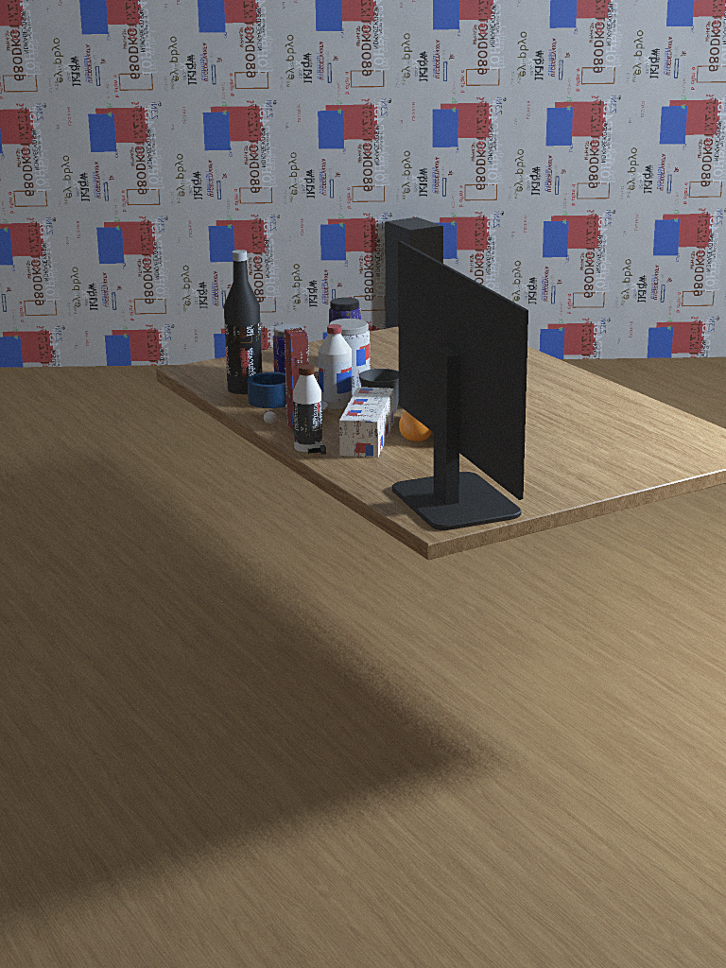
Which is closer to where the photo was taken from, the bottle seen at (242,328) or the spot at pixel (286,44)? Answer in a sentence. Answer: Measured from the camera, the closer of the bottle seen at (242,328) and the spot at pixel (286,44) is the bottle seen at (242,328).
Estimate depth: the spot at pixel (370,317). Measure in meters. Answer in a sentence. Answer: The distance from the camera to the spot at pixel (370,317) is 5.66 meters.
Depth estimate for the spot at pixel (433,853), please. Measure in meters. Answer in a sentence. Answer: From the viewpoint of this photo, the spot at pixel (433,853) is 2.91 meters away.
how about the spot at pixel (313,751), is it farther than 2.4 meters from the camera Answer: yes
Estimate the distance from the camera to the spot at pixel (290,479). Measure in meters. Answer in a sentence. Answer: The estimated depth of the spot at pixel (290,479) from the camera is 4.65 meters.
Depth estimate for the spot at pixel (374,379), please. Measure in meters. Answer in a sentence. Answer: The depth of the spot at pixel (374,379) is 3.26 meters.
What's the z-distance of the spot at pixel (522,406) from the camera? Measure in meters. Answer in a sentence. Answer: The distance from the camera to the spot at pixel (522,406) is 2.47 meters.
